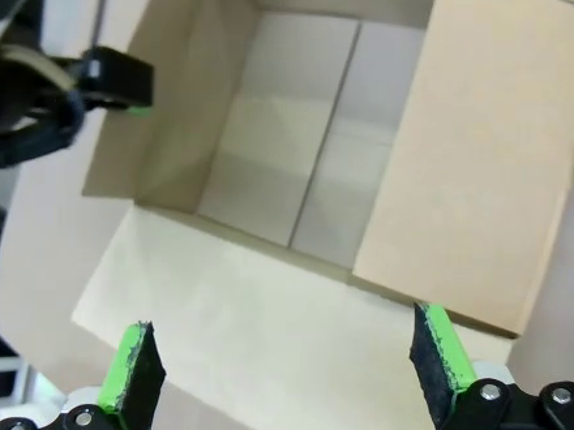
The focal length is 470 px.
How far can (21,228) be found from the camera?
25.81 inches

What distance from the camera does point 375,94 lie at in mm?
448

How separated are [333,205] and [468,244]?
17.3 centimetres

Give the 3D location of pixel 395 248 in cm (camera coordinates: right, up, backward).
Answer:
(7.5, -2.3, -31.9)

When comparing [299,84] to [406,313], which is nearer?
[406,313]

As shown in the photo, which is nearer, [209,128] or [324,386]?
[324,386]

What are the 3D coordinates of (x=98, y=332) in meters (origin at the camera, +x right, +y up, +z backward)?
(-0.159, -0.101, -0.373)

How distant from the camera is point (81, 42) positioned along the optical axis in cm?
64.1

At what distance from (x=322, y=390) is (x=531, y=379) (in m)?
0.19

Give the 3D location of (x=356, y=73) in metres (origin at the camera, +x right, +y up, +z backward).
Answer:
(0.070, 0.141, -0.457)

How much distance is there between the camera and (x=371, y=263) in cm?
32.2

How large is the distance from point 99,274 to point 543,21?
16.27 inches

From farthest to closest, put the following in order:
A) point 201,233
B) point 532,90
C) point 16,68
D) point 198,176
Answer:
point 198,176 > point 201,233 > point 532,90 > point 16,68

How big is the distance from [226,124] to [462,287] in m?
0.32

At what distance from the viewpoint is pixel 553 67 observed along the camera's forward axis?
281 mm

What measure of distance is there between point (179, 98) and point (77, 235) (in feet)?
0.92

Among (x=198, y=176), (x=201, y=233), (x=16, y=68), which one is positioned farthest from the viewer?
(x=198, y=176)

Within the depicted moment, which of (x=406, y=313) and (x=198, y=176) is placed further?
(x=198, y=176)

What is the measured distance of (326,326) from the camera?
337mm

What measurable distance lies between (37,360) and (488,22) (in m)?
0.69

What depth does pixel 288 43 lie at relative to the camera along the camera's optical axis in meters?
0.49

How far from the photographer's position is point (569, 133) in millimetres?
276

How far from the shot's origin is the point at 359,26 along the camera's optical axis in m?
0.46
